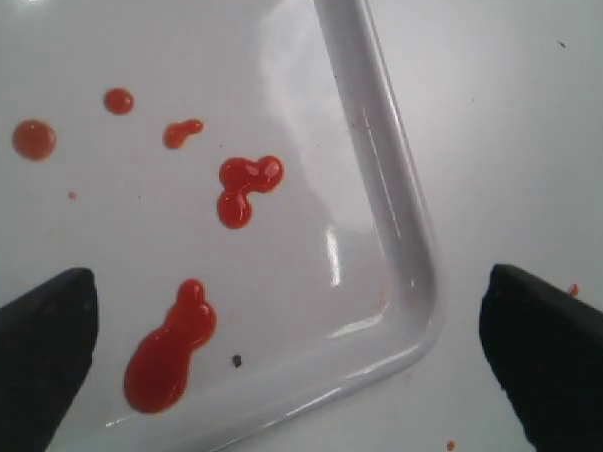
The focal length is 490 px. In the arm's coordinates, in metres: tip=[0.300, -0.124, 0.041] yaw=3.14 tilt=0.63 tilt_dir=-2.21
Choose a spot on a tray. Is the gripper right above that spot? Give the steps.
Tray: pixel (324, 289)
Spot straight below the gripper: (230, 302)
Gap right in the picture ≈ 0.036 m
Gap up in the picture ≈ 0.003 m
Picture right, in the arm's axes = (cos(yaw), sin(yaw)) = (cos(3.14), sin(3.14)) = (-1.000, 0.002)
Picture up, in the arm's axes = (-sin(yaw), cos(yaw)) = (-0.002, -1.000)
Move = gap right × picture right + gap up × picture up = 0.036 × (-1.000, 0.002) + 0.003 × (-0.002, -1.000) = (-0.036, -0.003) m
Target = tip + move = (0.300, -0.124) + (-0.036, -0.003) = (0.264, -0.127) m
Distance to move = √((-0.036)² + (-0.003)²) = 0.036 m
Lined up (within 0.02 m)? 0.036 ≥ 0.02, so no
